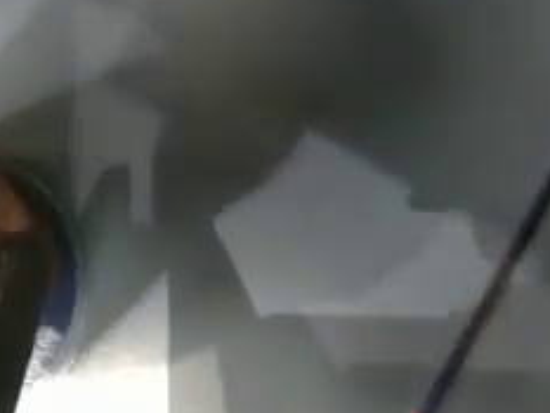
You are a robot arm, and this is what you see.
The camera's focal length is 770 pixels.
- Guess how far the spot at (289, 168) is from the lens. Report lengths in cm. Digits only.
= 19.1
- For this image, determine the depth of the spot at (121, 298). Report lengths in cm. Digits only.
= 18.5
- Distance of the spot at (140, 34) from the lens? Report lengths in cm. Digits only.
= 20.2
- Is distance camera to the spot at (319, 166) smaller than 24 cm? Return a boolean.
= true
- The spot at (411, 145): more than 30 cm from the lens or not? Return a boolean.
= false
